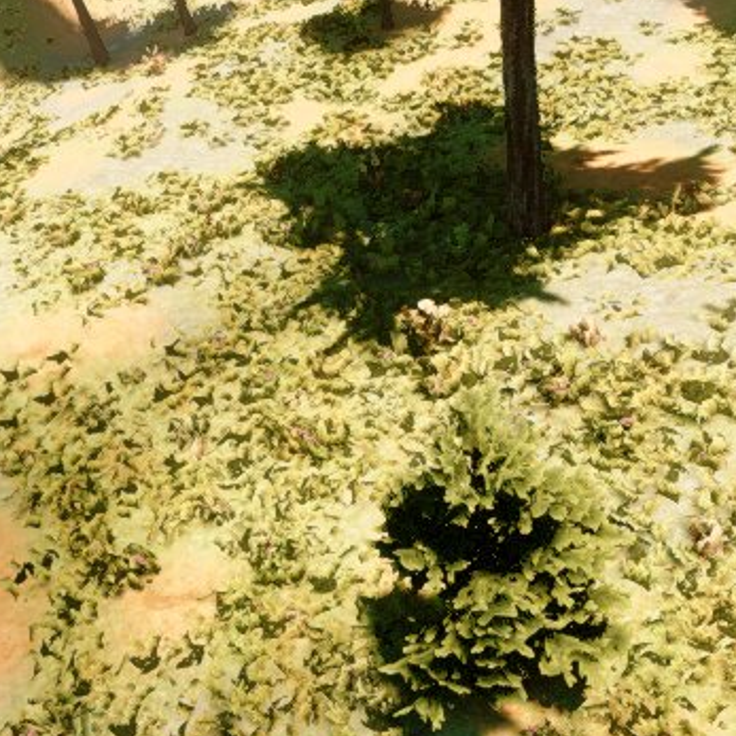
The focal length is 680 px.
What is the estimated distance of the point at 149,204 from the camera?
13028 millimetres

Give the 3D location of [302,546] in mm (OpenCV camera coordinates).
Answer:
(-817, 2151, 7944)

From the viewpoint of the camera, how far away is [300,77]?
56.6ft

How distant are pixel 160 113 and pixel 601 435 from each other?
12.6 m

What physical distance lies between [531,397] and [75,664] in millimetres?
6412

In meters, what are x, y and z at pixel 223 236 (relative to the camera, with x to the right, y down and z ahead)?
(-2.75, -2.41, 12.61)

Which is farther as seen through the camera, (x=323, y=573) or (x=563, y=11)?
(x=563, y=11)

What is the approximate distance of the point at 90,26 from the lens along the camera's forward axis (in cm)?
2312

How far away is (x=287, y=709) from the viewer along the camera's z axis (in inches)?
257

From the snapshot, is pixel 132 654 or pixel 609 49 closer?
pixel 132 654

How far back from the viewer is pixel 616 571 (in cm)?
715

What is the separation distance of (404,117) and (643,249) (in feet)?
23.6

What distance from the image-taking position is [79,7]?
2271cm

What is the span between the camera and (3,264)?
11.7 metres

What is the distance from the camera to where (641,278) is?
1024 cm

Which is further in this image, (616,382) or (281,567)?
(616,382)

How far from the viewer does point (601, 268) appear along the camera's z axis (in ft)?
34.9

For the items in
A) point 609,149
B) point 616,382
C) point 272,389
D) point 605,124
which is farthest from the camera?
point 605,124

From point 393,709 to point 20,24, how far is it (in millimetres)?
26936

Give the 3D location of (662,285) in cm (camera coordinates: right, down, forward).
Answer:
(387, -105, 1005)

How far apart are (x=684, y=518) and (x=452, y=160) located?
907 cm

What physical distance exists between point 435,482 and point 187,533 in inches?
211

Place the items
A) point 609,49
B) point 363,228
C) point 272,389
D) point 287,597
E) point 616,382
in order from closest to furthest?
1. point 287,597
2. point 616,382
3. point 272,389
4. point 363,228
5. point 609,49
